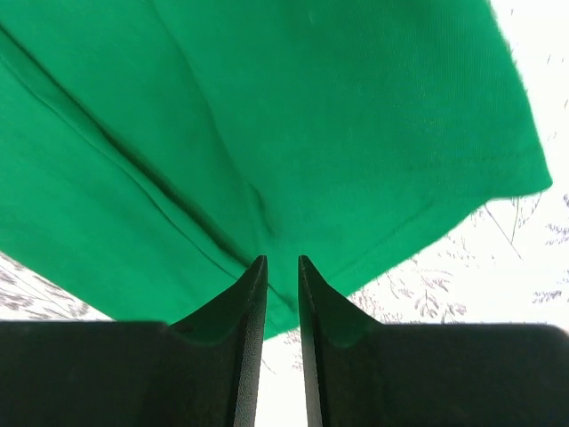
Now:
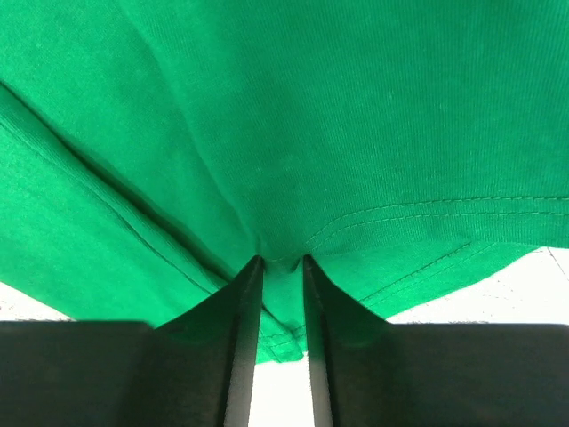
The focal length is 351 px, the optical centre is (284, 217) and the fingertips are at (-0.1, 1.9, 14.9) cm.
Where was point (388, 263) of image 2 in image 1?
[366, 230]
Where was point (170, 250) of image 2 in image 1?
[187, 226]
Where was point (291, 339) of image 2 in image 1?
[287, 310]
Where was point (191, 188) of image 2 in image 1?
[206, 168]
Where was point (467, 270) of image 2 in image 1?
[427, 232]
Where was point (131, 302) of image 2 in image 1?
[144, 286]
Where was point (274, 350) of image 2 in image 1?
[273, 320]
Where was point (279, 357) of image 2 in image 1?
[278, 325]
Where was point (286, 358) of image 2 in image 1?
[284, 326]
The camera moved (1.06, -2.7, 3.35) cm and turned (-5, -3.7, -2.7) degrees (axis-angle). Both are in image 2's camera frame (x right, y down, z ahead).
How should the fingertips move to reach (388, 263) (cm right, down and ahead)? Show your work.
Same point in image 1: (366, 230)
Lens distortion: small
With the camera's turn undone = (366, 230) rotated by (5, 3.7, 2.7) degrees = (390, 204)
Shift in y = 204 − 263 = -59 px
Pixels from centre = 204 − 217 = -13 px
Depth = (focal length × move down − pixels from centre × move ahead) ÷ shift = (351 × (-2.7) − (-13) × 3.35) ÷ (-59) = (-947.7 − (-43.55)) ÷ (-59) = -904.15 ÷ (-59) = 15.3 cm
Right of the camera = (x − centre x) × depth ÷ focal length = (388 − 284) × 15.3 ÷ 351 = 4.5 cm
Down from the camera = (y − centre y) × depth ÷ focal length = (263 − 217) × 15.3 ÷ 351 = 2.0 cm
Offset = (right, down, depth) − fingertips = (4.5, 2.0, 15.3) − (-0.1, 1.9, 14.9) = (4.6, 0.1, 0.4) cm
Is that point where the fingertips would close? maybe
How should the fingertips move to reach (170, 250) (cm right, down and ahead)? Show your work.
Same point in image 1: (187, 226)
Lens distortion: small
With the camera's turn undone = (187, 226) rotated by (5, 3.7, 2.7) degrees = (211, 191)
Shift in y = 191 − 250 = -59 px
Pixels from centre = 191 − 217 = -26 px
Depth = (focal length × move down − pixels from centre × move ahead) ÷ shift = (351 × (-2.7) − (-26) × 3.35) ÷ (-59) = (-947.7 − (-87.1)) ÷ (-59) = -860.6 ÷ (-59) = 14.6 cm
Right of the camera = (x − centre x) × depth ÷ focal length = (170 − 284) × 14.6 ÷ 351 = -4.7 cm
Down from the camera = (y − centre y) × depth ÷ focal length = (250 − 217) × 14.6 ÷ 351 = 1.4 cm
Offset = (right, down, depth) − fingertips = (-4.7, 1.4, 14.6) − (-0.1, 1.9, 14.9) = (-4.6, -0.5, -0.3) cm
Is that point where the fingertips would close? maybe
